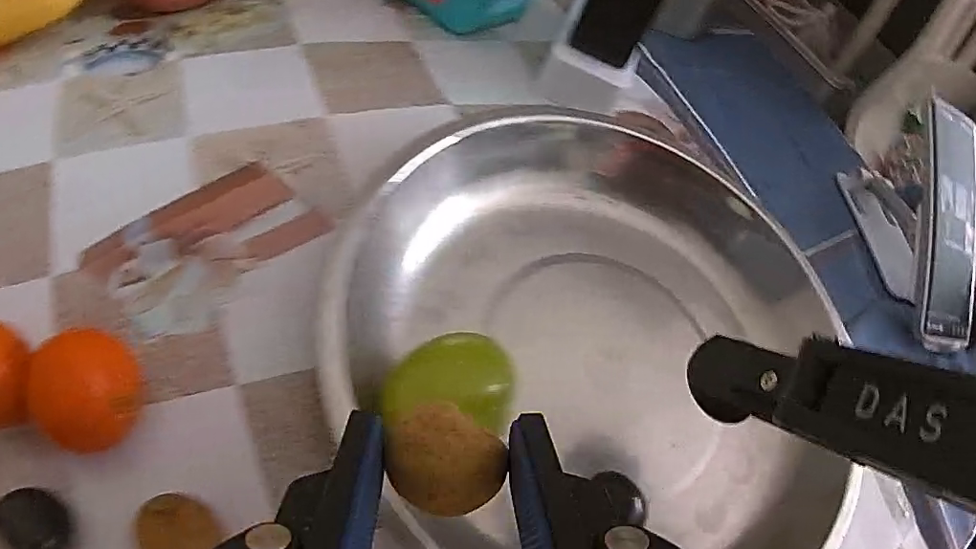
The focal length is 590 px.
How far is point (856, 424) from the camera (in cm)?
7.7
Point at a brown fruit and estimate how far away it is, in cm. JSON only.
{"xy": [176, 526], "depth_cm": 14.3}
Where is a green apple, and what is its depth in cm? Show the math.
Position in the image: (463, 370)
Edges: (387, 376), (512, 386)
Span in pixels = sqrt((512 - 387)^2 + (386 - 376)^2) = 125 px
True span: about 4.0 cm
Depth = focal length * true span / span in pixels = 590 * 4.0 / 125 = 18.9 cm
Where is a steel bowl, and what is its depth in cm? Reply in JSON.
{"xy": [564, 236], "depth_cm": 26.4}
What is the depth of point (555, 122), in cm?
26.1
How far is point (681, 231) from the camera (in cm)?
27.7
